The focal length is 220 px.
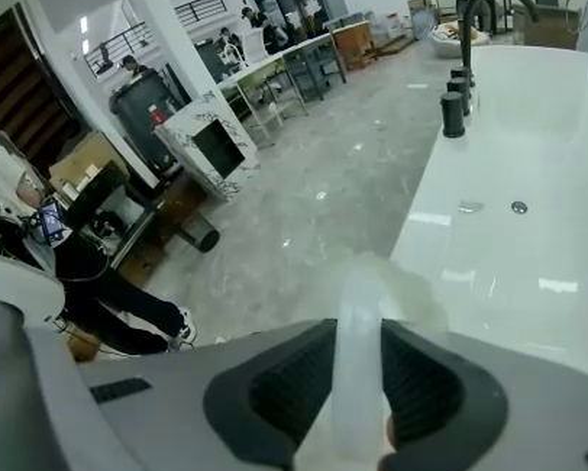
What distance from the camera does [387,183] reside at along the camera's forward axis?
1128 mm

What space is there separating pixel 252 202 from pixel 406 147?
1196 mm

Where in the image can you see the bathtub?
(584, 234)

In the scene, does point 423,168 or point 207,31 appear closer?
point 423,168

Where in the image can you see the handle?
(357,371)

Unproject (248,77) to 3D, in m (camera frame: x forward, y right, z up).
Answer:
(1.891, -0.526, 1.508)

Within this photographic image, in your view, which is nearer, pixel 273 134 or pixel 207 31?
pixel 273 134

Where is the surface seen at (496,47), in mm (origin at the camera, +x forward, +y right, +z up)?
(539, 927, 944)

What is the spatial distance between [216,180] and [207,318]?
3.565 ft

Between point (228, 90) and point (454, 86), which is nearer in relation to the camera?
point (454, 86)

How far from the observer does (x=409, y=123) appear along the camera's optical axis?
1386mm

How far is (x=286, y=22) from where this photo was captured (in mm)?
5201

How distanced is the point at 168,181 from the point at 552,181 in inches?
114.76

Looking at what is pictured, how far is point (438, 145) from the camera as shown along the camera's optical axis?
0.342 m

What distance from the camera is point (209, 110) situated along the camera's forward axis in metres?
1.592

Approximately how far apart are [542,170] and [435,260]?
0.951 m

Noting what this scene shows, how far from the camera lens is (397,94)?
179.7 centimetres

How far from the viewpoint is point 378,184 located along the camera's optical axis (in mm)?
1155

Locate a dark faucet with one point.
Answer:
[469, 15]

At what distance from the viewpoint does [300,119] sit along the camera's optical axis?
246.5cm
